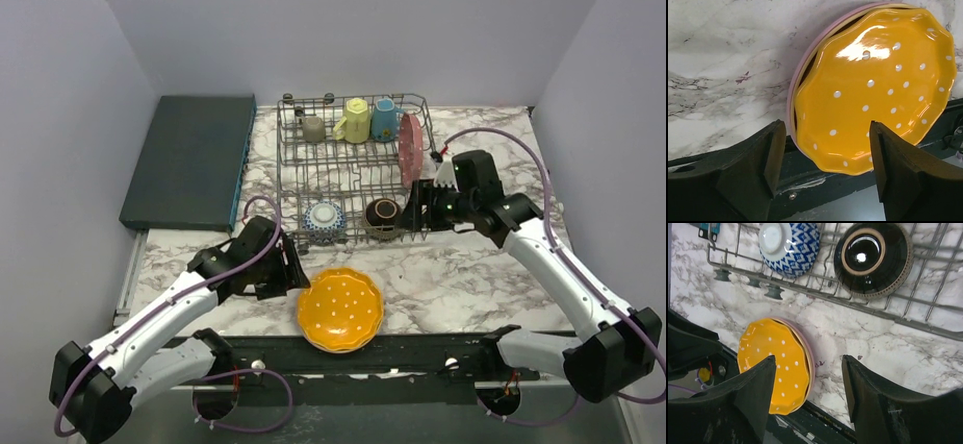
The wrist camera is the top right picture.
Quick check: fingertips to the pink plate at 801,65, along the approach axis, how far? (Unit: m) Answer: 0.064 m in the pointing direction.
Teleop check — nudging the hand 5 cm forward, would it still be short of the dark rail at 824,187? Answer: no
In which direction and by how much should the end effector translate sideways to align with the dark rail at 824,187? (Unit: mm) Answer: I'd say 13 mm left.
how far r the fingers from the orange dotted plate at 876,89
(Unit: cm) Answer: Close to 10.9 cm.
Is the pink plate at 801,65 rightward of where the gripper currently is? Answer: no
